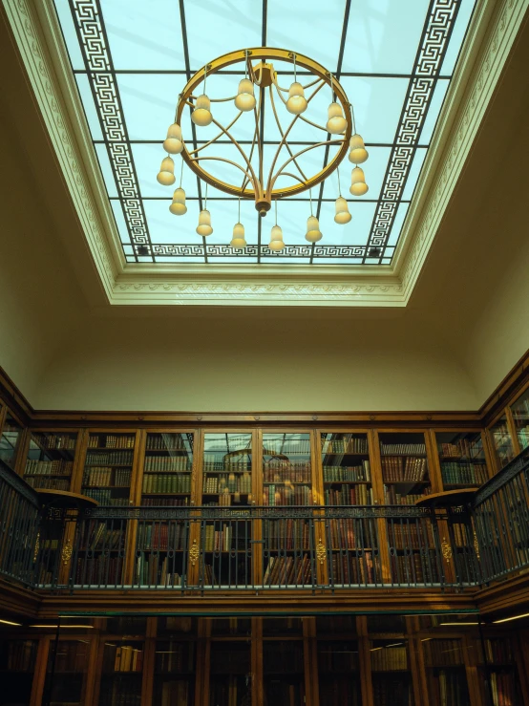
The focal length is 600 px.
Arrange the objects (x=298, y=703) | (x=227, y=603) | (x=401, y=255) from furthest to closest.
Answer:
(x=401, y=255) > (x=227, y=603) > (x=298, y=703)

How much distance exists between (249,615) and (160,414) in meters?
3.19

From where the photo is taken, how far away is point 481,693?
479cm

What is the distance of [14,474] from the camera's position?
5.19 meters

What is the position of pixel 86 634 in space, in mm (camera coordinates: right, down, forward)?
(-1495, 2364, 5016)

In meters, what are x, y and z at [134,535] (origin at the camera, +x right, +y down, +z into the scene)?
(-1.51, 2.11, 6.92)

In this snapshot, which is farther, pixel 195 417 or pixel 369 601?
pixel 195 417

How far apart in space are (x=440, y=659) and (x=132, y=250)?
17.7 ft

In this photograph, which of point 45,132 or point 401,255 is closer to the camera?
point 45,132

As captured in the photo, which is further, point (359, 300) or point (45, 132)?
point (359, 300)

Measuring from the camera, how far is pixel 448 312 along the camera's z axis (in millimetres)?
7508

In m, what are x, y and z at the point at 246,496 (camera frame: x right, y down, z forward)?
(-0.22, 1.75, 7.28)

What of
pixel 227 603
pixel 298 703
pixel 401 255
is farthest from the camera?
pixel 401 255

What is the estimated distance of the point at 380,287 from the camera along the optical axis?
7.53 metres

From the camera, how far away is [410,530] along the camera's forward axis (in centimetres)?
677

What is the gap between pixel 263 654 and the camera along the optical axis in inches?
191

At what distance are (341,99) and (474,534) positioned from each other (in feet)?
13.9

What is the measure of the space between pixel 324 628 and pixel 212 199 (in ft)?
14.6

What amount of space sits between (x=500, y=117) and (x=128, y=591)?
5365 millimetres

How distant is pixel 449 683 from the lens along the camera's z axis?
185 inches

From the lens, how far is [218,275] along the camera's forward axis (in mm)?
7496

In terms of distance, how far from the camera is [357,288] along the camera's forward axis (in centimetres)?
753

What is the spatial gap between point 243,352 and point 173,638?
3.95 m
